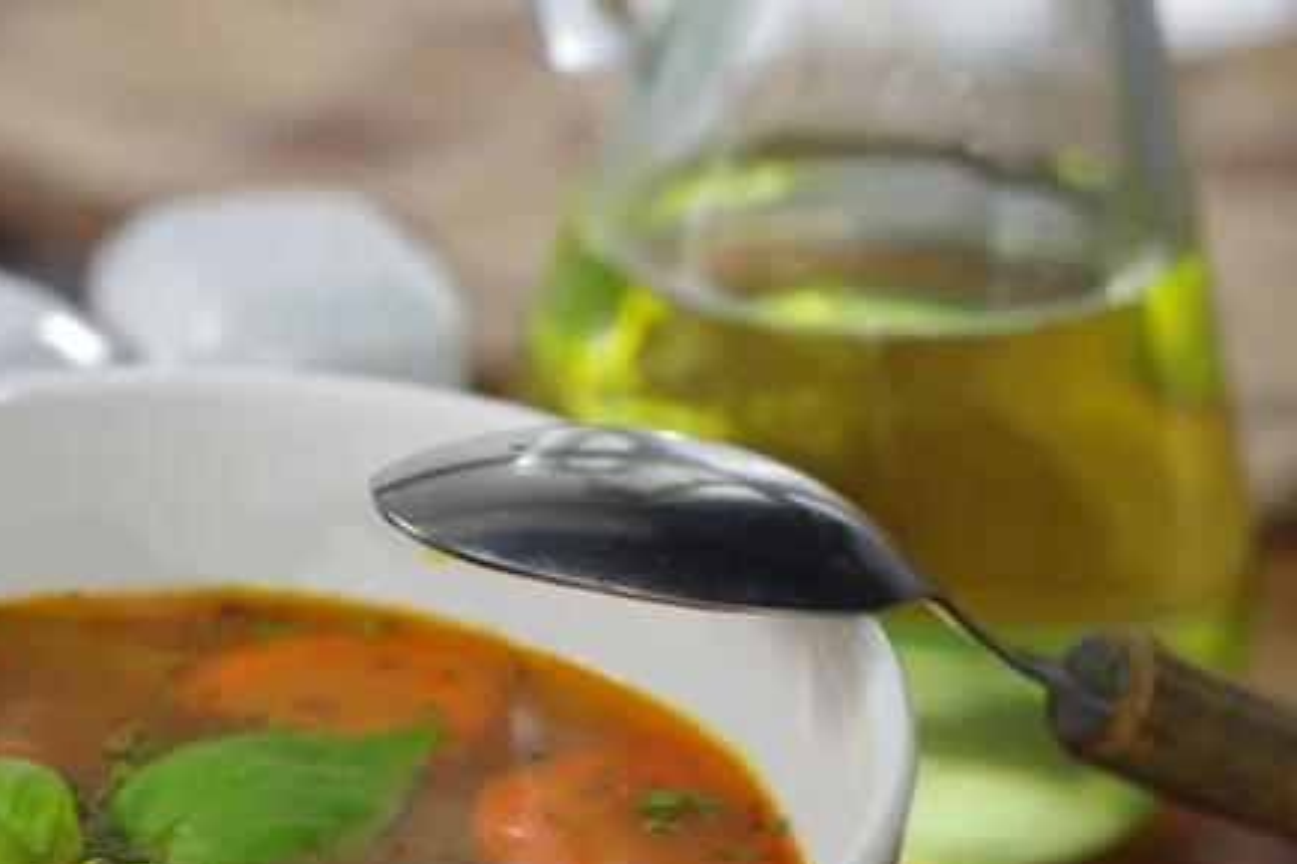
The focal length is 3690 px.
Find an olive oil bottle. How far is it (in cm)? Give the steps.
Location: (942, 423)
Opposite edges: (703, 165), (1217, 668)
Apparent span = sqrt((1217 - 703)**2 + (668 - 165)**2) = 719 px
Real span ~ 9.1 cm
Distance = focal length * real span / apparent span = 3690 * 9.1 / 719 = 46.7 cm
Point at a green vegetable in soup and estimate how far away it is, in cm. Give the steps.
Location: (270, 796)
Opposite edges: (115, 823), (422, 766)
Apparent span = sqrt((422 - 115)**2 + (823 - 766)**2) = 312 px
Real span ~ 3.3 cm
Distance = focal length * real span / apparent span = 3690 * 3.3 / 312 = 39.0 cm
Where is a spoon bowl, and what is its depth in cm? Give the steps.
Location: (647, 521)
Opposite edges: (378, 473), (933, 587)
Apparent span = sqrt((933 - 378)**2 + (587 - 473)**2) = 567 px
Real span ~ 6.1 cm
Distance = focal length * real span / apparent span = 3690 * 6.1 / 567 = 39.7 cm
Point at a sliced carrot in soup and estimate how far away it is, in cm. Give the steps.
Location: (348, 686)
Opposite edges: (183, 677), (500, 695)
Apparent span = sqrt((500 - 183)**2 + (695 - 677)**2) = 318 px
Real span ~ 3.7 cm
Distance = focal length * real span / apparent span = 3690 * 3.7 / 318 = 42.9 cm
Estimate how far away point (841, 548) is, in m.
0.40
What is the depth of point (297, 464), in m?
0.44
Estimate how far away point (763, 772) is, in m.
0.41
